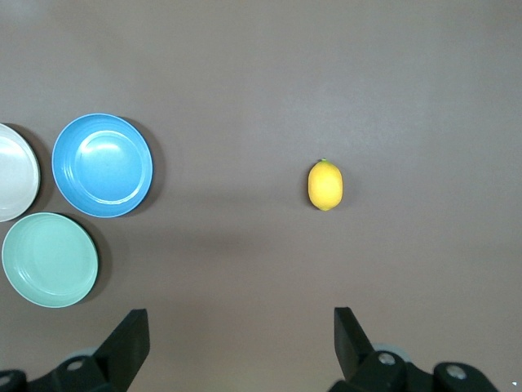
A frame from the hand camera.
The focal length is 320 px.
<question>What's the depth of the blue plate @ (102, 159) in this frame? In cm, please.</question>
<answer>60.5 cm</answer>
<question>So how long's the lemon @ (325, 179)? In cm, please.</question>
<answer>9.0 cm</answer>
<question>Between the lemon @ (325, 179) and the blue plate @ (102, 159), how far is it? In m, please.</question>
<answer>0.423 m</answer>
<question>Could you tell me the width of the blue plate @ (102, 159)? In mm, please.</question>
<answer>194 mm</answer>
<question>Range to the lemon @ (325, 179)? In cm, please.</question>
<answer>54.3 cm</answer>
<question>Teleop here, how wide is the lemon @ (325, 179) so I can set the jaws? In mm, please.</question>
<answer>57 mm</answer>
